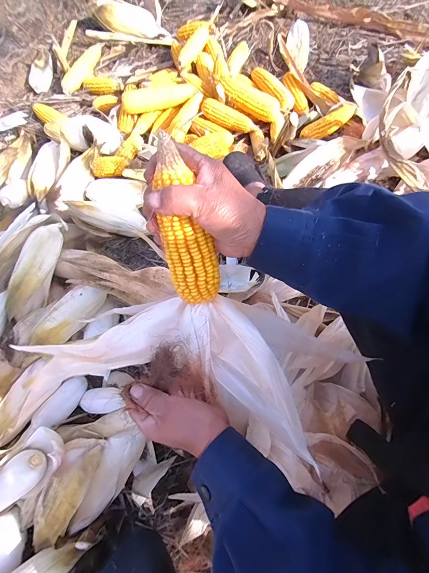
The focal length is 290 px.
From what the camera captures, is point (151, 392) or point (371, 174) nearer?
point (151, 392)

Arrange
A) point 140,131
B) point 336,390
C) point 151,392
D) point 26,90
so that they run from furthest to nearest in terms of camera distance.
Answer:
point 26,90 > point 140,131 > point 336,390 > point 151,392

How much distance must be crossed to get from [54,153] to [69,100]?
0.233 metres

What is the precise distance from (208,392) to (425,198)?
0.294 m

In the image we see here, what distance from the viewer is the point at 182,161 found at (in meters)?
0.254

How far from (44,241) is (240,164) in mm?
468

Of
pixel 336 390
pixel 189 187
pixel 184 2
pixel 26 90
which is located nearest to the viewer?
pixel 189 187

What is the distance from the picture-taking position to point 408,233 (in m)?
0.250

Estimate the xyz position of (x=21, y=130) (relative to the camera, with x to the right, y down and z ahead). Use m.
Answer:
(-0.528, -0.425, 0.802)

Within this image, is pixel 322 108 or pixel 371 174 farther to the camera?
pixel 322 108

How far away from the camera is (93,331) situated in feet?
1.805

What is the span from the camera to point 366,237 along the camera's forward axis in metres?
0.262

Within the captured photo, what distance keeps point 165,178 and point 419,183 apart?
0.676 meters

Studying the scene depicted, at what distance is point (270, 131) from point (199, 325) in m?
0.690

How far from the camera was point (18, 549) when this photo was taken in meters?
0.496

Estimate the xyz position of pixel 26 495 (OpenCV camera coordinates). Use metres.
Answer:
(-0.312, 0.346, 0.487)

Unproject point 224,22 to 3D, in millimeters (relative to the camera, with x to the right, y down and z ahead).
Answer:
(34, -930, 1032)

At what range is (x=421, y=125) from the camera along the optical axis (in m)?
0.704

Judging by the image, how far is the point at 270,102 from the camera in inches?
30.41

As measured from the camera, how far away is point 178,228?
26.7 centimetres

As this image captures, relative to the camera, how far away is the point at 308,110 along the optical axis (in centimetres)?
84.5

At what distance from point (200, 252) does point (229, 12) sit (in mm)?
1219

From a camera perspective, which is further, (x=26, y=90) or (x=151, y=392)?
(x=26, y=90)
